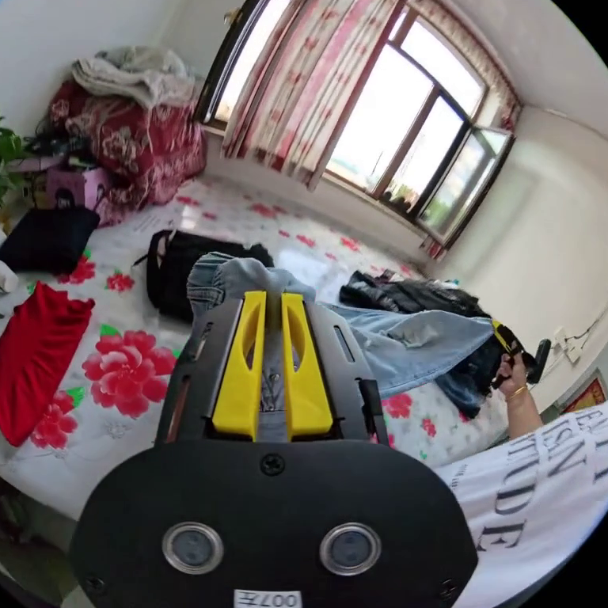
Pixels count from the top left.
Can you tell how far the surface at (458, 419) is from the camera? 2.6 ft
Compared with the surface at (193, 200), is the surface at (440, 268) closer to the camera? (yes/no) no
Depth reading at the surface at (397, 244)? 7.4 ft
